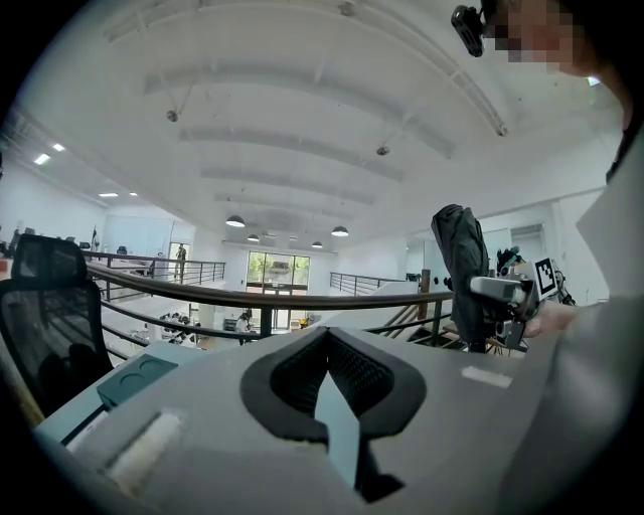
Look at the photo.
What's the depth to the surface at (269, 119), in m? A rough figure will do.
2.18 m
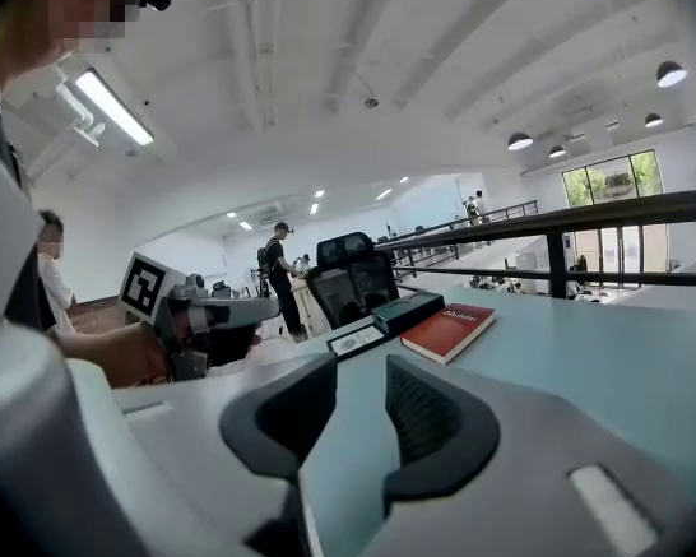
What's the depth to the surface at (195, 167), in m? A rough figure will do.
2.37 m
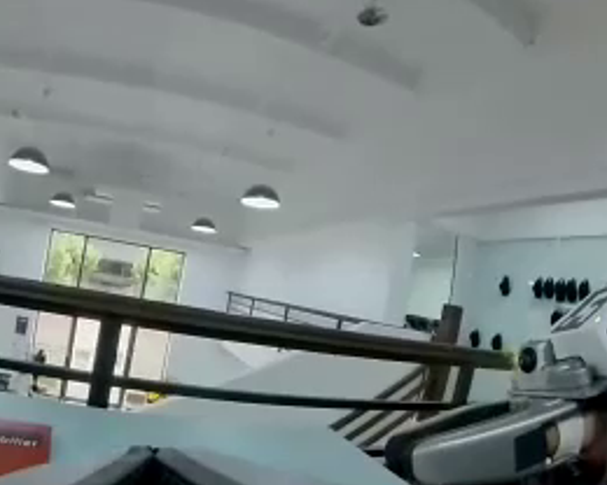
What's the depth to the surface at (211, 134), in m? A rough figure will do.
5.22 m
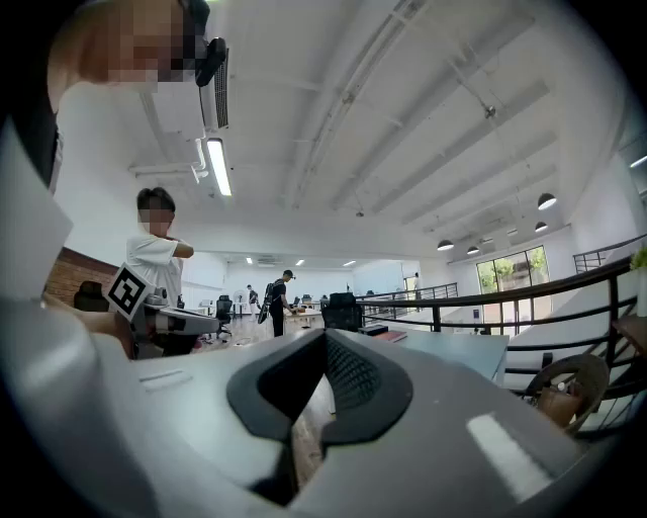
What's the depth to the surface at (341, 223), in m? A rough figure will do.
4.44 m
